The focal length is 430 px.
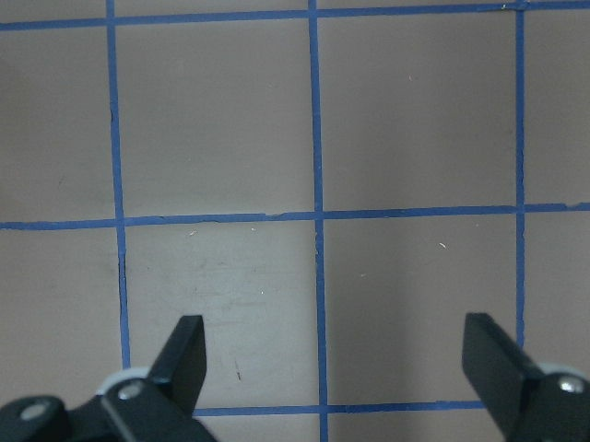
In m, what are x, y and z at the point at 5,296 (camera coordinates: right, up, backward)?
(-0.364, -0.094, -0.527)

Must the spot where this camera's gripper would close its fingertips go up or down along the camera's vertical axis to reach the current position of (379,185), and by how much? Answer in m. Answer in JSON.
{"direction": "up", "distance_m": 0.080}

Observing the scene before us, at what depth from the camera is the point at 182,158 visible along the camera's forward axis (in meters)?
0.52

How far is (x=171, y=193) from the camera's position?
519mm

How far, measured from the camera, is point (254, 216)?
1.703ft

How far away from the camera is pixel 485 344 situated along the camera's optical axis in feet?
0.42

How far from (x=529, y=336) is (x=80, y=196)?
1.873ft

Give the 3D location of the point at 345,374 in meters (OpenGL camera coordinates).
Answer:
(0.052, -0.190, -0.529)

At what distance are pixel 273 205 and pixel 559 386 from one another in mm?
433

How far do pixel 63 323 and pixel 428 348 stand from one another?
0.45 meters

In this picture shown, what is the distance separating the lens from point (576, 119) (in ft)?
1.67

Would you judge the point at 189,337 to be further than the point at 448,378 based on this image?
No

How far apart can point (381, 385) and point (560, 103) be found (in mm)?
401

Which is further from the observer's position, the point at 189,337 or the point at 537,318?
the point at 537,318

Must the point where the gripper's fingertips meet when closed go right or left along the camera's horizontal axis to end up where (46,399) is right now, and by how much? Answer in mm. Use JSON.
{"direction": "left", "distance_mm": 70}

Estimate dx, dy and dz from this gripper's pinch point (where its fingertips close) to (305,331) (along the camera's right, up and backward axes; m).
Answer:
(-0.008, -0.099, -0.367)

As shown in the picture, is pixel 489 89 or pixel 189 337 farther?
pixel 489 89

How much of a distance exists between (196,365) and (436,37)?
49.3cm

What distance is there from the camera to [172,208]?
52.0 cm

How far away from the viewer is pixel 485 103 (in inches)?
20.07

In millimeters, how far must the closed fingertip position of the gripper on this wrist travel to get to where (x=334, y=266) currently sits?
364

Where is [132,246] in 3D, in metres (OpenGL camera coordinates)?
(-0.206, -0.032, -0.522)

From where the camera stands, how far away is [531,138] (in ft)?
1.68

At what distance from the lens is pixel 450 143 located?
51.3 cm

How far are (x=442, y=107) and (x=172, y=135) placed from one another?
32.2 cm
